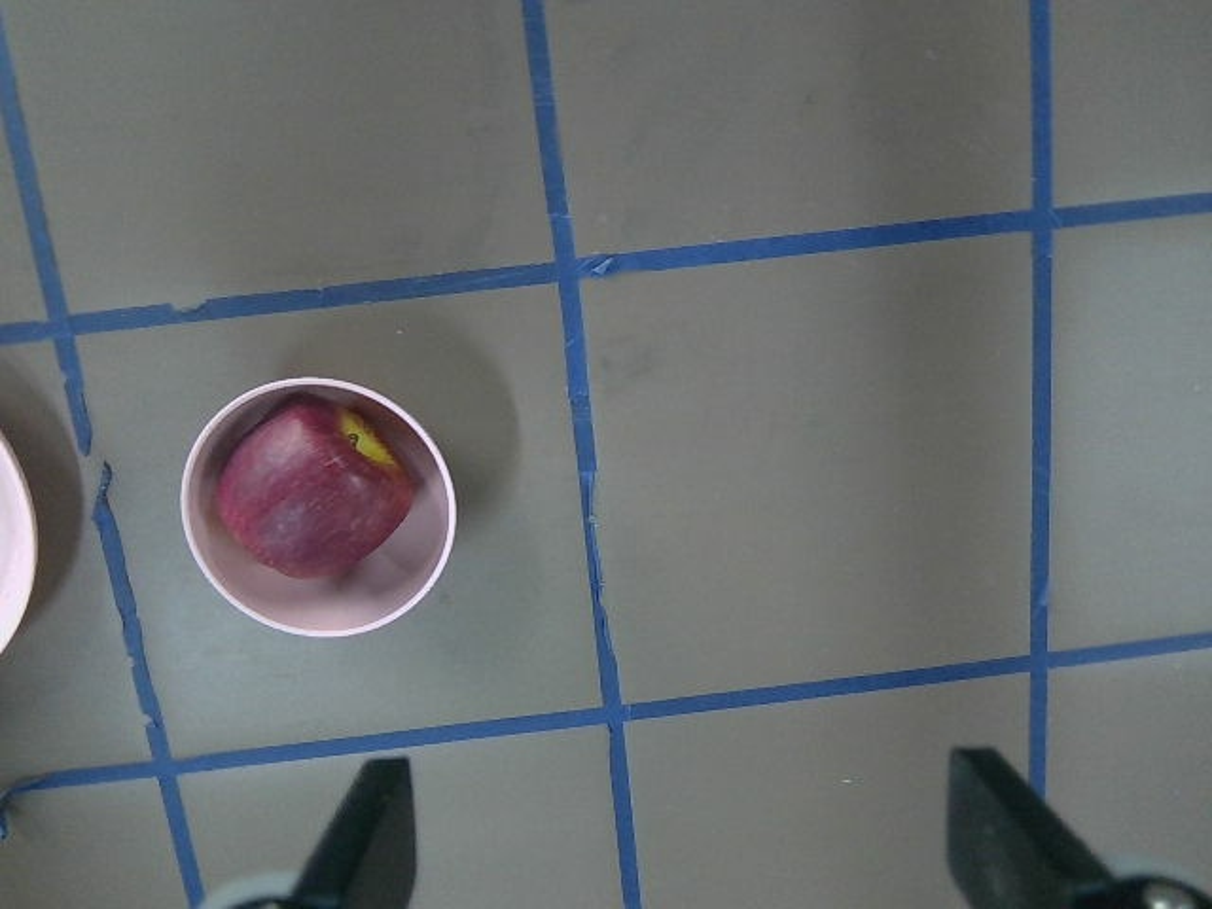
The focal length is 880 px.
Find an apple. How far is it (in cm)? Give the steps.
Location: (313, 493)
Opposite edges: (251, 430), (371, 550)
Span in pixels = sqrt((371 - 251)**2 + (550 - 430)**2) = 170 px
True span ~ 7.3 cm
Distance = focal length * true span / span in pixels = 880 * 7.3 / 170 = 37.8 cm
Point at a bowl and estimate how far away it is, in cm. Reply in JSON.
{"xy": [392, 578], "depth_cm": 41.5}
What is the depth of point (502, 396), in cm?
43.6
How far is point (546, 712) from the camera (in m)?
0.47
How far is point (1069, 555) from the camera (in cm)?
46.9
